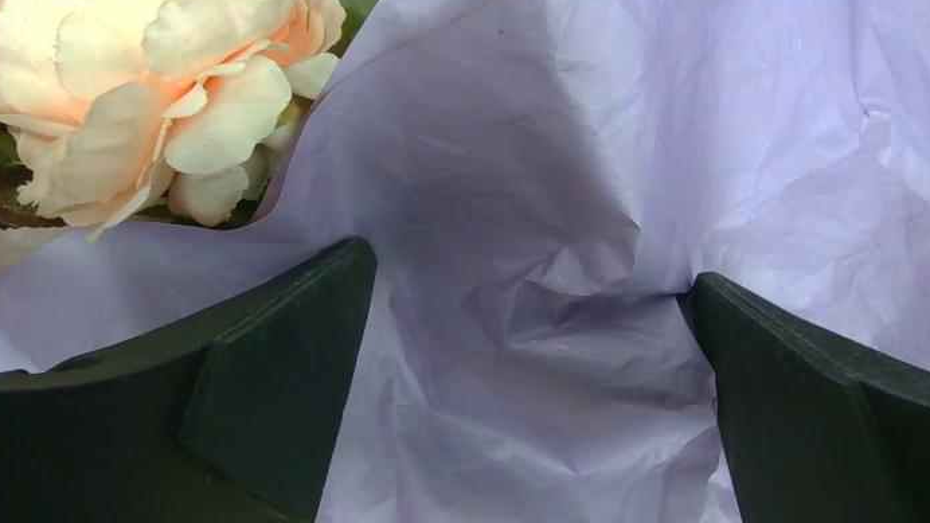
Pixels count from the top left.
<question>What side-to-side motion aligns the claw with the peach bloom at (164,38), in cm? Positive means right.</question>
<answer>-5.8</answer>
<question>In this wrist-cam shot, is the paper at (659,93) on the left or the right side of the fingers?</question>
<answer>right</answer>
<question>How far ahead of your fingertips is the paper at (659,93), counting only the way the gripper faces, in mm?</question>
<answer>14</answer>
